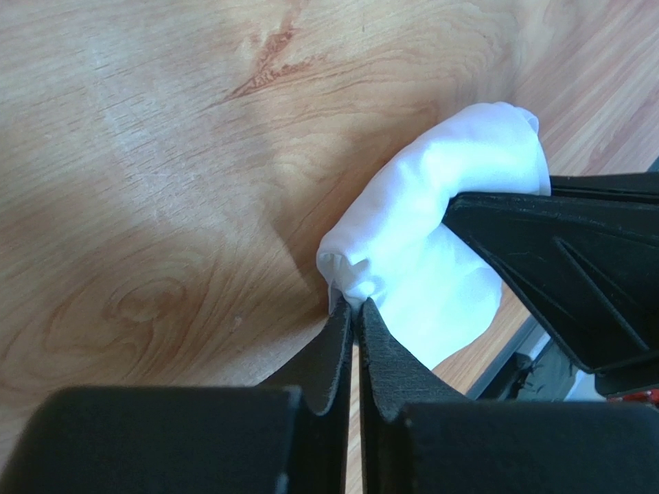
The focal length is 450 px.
From the camera's point of view, is pixel (105, 338) more than 20 centimetres away? Nope.
Could you estimate how far pixel (160, 106) is from the camera? [cm] A rough figure will do. Leave out the unit. 10
Does pixel (573, 145) appear closer to the camera than pixel (575, 300) in this picture? Nope.
Guess how far pixel (200, 41) is from the lens. [cm] A rough figure will do. Leave out the unit. 10
How much greater is the camera distance to pixel (382, 171) than to pixel (55, 230)? [cm] A rough figure will do. Leave out the unit. 4
Distance between pixel (573, 145) and pixel (160, 106) please
[cm] A rough figure will do. Leave out the unit. 23
Distance between pixel (105, 338) and pixel (55, 230) please
[cm] A rough figure will do. Leave out the unit. 3
